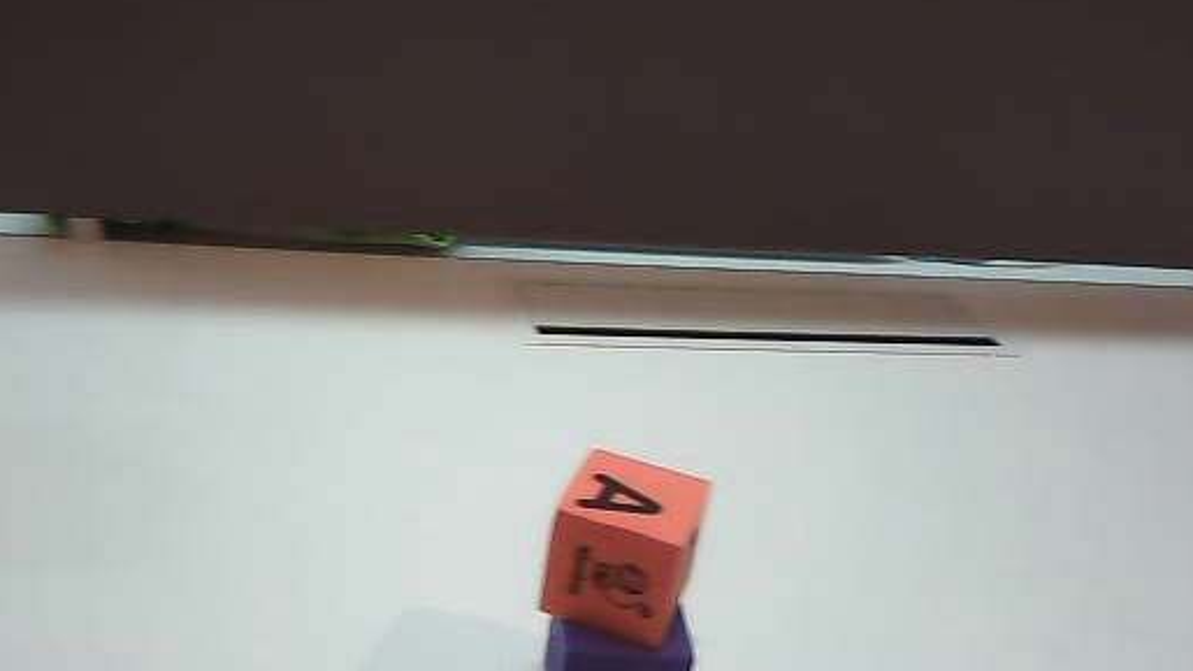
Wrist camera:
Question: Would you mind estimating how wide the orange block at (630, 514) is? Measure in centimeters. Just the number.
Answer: 5.2

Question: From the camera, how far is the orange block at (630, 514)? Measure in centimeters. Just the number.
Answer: 39.1

